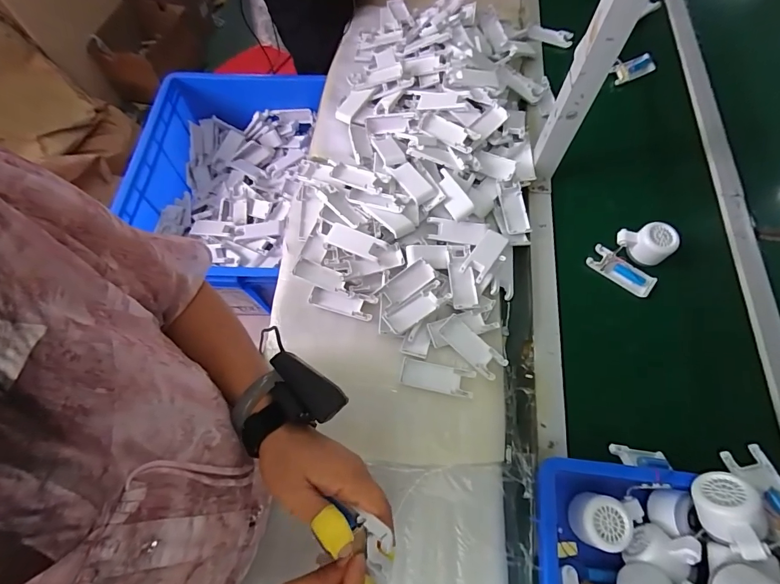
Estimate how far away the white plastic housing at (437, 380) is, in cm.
56.0
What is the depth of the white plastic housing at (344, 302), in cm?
61.4
